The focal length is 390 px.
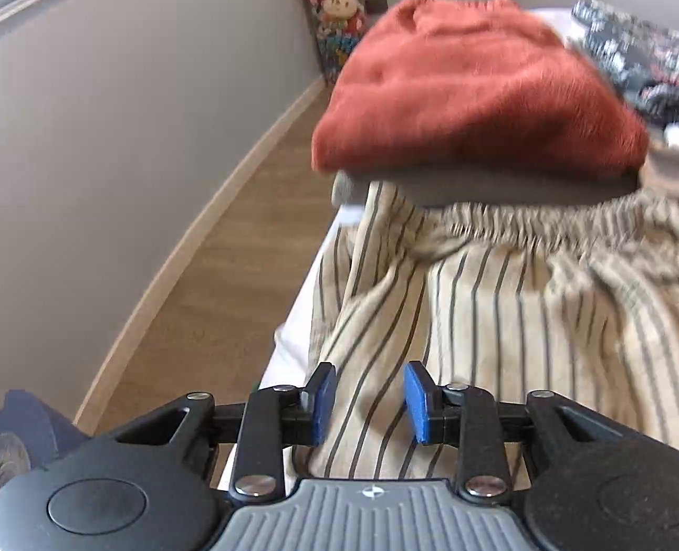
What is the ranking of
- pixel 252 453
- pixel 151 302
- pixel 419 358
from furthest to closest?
pixel 151 302 > pixel 419 358 > pixel 252 453

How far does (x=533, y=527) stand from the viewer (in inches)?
1.76

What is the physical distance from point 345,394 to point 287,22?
165.5 centimetres

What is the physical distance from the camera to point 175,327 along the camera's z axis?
0.96 m

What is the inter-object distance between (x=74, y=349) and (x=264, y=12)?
1304 millimetres

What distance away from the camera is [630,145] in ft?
0.67

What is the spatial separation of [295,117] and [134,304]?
104.8 cm

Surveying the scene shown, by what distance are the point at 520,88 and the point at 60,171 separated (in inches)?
34.86

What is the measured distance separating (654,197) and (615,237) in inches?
3.46

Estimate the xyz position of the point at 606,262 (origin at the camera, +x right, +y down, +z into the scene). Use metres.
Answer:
(0.140, -0.007, 0.172)

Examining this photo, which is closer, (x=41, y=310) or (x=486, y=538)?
(x=486, y=538)

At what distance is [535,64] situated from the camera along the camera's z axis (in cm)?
22.9

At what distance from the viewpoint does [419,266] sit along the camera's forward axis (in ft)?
0.68

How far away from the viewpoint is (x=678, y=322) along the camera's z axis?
0.444 feet

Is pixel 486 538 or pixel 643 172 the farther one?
pixel 643 172

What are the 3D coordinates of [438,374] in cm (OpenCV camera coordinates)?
(4.3, 4.3, 16.4)

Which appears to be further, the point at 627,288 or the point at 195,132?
the point at 195,132

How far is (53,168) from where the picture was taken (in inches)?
26.24

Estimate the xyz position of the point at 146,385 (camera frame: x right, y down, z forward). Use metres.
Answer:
(-0.482, 0.270, 0.860)

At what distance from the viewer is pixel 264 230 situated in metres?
1.14

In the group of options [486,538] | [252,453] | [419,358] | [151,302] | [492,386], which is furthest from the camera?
[151,302]

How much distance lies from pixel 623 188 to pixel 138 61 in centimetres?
106.5

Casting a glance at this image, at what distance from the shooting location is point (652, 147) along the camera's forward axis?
213 mm
